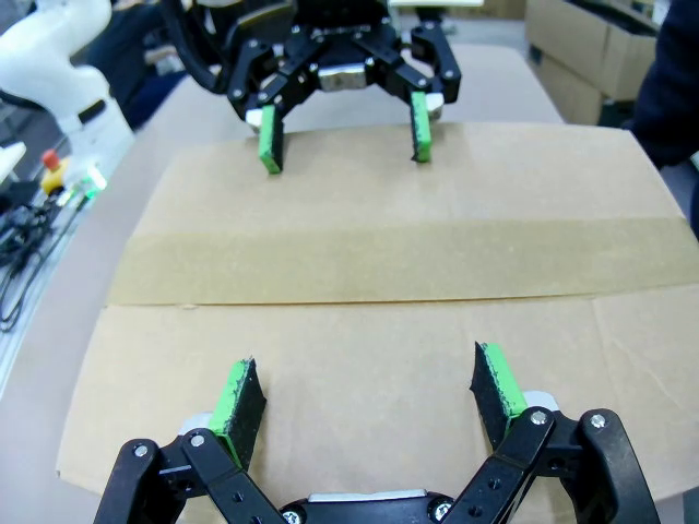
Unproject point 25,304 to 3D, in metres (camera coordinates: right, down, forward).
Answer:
(-0.579, 0.061, 0.541)

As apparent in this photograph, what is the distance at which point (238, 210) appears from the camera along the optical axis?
0.209m

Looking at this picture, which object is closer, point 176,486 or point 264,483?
point 176,486

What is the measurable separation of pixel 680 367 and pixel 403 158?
182mm

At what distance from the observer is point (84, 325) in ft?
1.063

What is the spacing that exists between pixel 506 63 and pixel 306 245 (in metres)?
0.549

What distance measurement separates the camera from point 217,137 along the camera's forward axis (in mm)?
490

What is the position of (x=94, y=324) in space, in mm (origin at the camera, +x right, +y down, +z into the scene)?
(-244, 52, 324)

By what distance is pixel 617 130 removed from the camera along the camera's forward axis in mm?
246

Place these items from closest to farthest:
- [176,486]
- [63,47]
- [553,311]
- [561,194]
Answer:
1. [176,486]
2. [553,311]
3. [561,194]
4. [63,47]

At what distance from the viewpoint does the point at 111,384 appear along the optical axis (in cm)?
15.0

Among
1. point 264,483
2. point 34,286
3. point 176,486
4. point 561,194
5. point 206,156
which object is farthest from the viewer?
point 34,286

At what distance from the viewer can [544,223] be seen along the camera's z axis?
0.586 feet

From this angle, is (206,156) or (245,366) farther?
(206,156)

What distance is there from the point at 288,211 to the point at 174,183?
0.089 m

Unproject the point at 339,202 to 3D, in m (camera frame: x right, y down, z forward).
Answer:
(-0.005, -0.035, 0.203)

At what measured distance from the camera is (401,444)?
0.412 ft

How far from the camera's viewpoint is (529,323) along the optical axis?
5.82 inches

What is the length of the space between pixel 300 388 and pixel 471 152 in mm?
162

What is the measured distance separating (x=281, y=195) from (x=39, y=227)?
2.444 feet

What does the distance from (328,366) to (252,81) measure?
0.202 meters

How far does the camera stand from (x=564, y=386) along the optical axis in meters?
0.129
